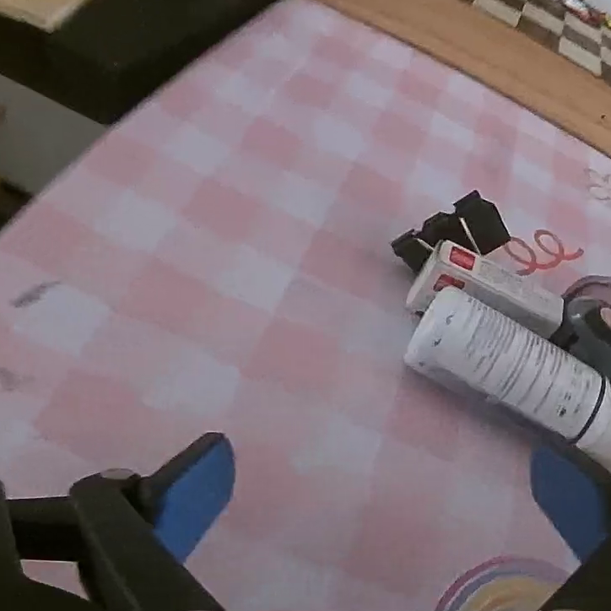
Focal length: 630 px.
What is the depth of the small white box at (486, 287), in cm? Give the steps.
Actual size: about 5.9 cm
Edge pixels: (418, 274), (563, 302)
Size in the image = sqrt((563 - 418)^2 + (302 - 274)^2) = 148 px
Distance = focal length * actual size / size in the image = 630 * 5.9 / 148 = 25.1 cm
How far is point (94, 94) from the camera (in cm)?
27.7
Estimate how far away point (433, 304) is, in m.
0.22
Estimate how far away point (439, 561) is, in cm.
19.1
